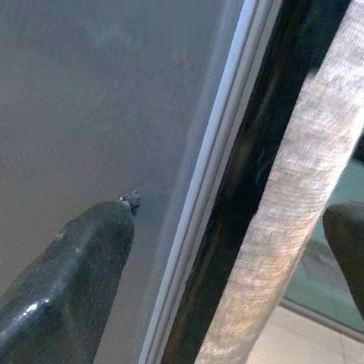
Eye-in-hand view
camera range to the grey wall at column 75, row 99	4.1 inches
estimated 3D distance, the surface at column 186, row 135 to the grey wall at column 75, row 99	1.5 inches
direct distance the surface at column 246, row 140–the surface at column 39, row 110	2.8 inches
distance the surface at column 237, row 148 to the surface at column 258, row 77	0.8 inches
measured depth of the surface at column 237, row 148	3.6 inches
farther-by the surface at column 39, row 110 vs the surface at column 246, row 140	0.8 inches
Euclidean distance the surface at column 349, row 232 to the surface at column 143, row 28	3.3 inches
